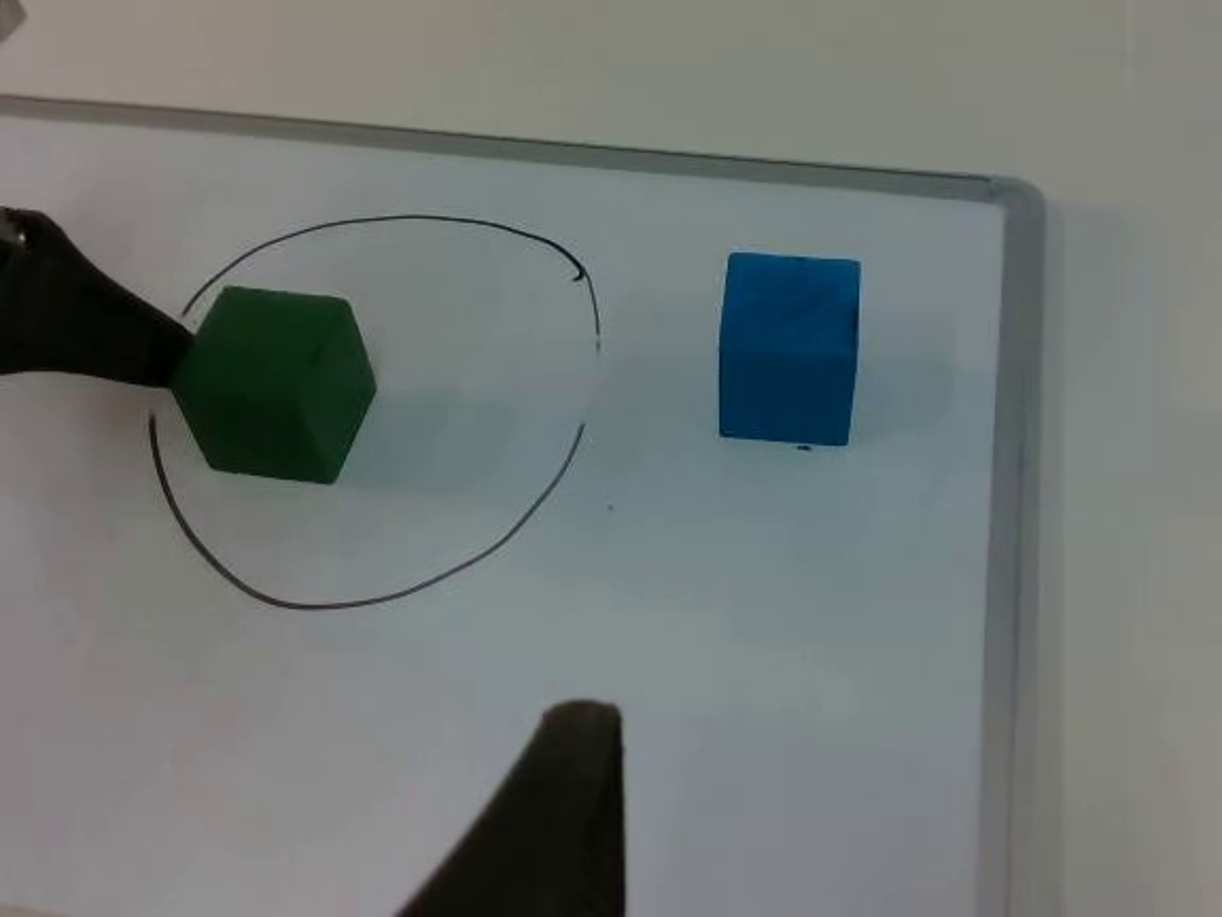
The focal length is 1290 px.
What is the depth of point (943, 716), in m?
0.41
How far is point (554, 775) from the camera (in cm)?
10.1
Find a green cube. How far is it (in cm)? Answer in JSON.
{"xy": [274, 383], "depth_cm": 44.3}
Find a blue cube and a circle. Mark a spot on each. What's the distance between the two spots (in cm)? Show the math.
Blue cube: pixel (792, 351), depth ≈ 44.3 cm
Circle: pixel (319, 597), depth ≈ 44.6 cm
Gap across the image ≈ 18.3 cm
Depth gap = 44.6 - 44.3 = 0.3 cm
Total distance = √(gap across the image² + depth gap²) = √(18.3² + 0.3²) = 18.3 cm
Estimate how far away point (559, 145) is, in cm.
60.6
